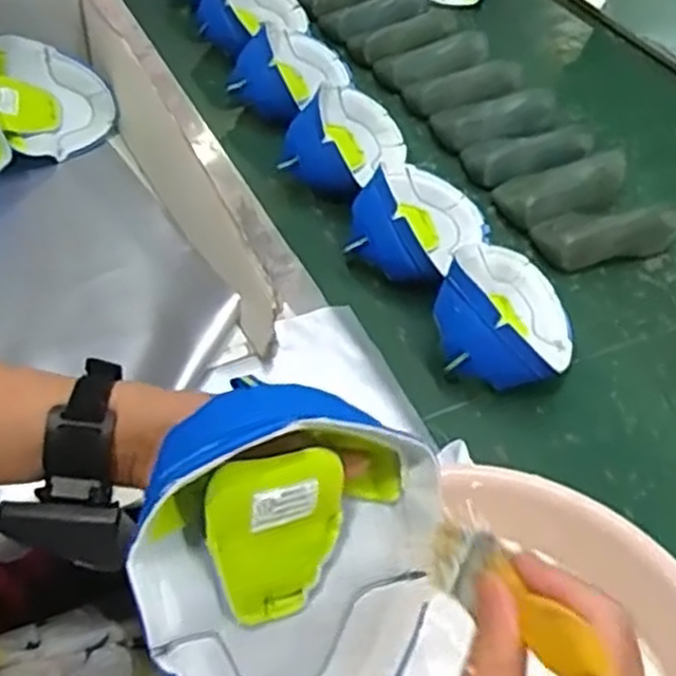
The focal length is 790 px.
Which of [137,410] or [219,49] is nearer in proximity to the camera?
[137,410]

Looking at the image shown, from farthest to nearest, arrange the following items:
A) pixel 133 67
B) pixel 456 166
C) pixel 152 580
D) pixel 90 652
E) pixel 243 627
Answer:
pixel 456 166, pixel 133 67, pixel 90 652, pixel 243 627, pixel 152 580

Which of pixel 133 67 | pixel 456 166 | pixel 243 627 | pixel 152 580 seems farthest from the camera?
pixel 456 166

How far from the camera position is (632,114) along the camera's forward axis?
1238 millimetres

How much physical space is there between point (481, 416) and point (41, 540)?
0.453 metres

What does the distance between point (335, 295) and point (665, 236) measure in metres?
0.413

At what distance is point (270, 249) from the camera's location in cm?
87.2

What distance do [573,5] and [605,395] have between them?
92.8 cm

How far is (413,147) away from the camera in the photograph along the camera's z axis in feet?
3.583

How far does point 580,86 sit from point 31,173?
2.944 ft

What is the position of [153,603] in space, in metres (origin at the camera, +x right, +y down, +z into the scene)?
(-0.081, 0.116, 0.359)

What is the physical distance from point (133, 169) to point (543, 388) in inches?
20.94

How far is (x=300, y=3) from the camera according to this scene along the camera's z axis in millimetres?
1238

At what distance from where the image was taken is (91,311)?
2.512 ft

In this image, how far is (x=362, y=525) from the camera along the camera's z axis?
17.00 inches

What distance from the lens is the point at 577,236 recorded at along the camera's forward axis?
923 millimetres

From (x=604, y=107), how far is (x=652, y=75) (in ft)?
0.458

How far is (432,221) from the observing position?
0.931 m

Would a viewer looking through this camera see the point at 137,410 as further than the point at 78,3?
No

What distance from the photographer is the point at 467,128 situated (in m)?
1.069

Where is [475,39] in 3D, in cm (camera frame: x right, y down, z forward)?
(20.7, -44.8, 115.8)

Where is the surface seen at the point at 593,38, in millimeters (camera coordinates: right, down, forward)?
(462, -542, 1402)
